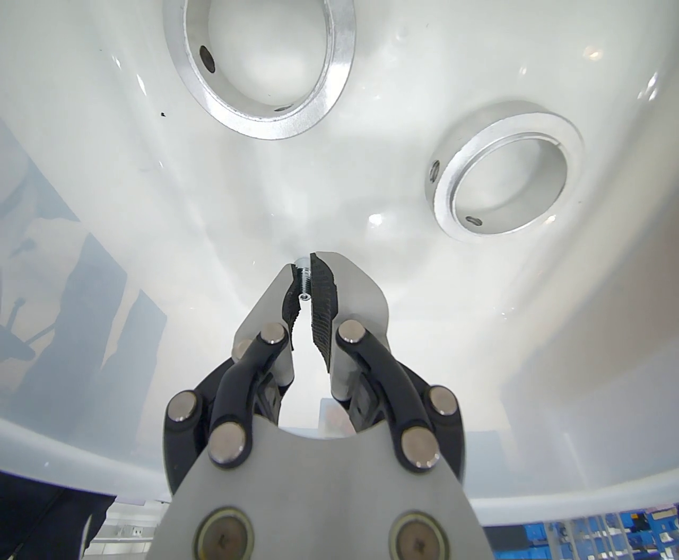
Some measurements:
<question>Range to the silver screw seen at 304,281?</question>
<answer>~5.0 inches</answer>
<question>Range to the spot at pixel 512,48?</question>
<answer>~2.7 inches</answer>
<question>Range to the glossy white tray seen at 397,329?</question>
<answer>~6.8 inches</answer>
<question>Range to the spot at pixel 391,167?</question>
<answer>~3.8 inches</answer>
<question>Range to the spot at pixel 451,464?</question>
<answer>~2.2 inches</answer>
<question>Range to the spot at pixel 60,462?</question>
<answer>~2.5 inches</answer>
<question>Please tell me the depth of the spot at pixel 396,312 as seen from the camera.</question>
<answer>~6.3 inches</answer>
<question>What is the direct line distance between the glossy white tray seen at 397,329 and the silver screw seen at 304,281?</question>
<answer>~3.2 inches</answer>
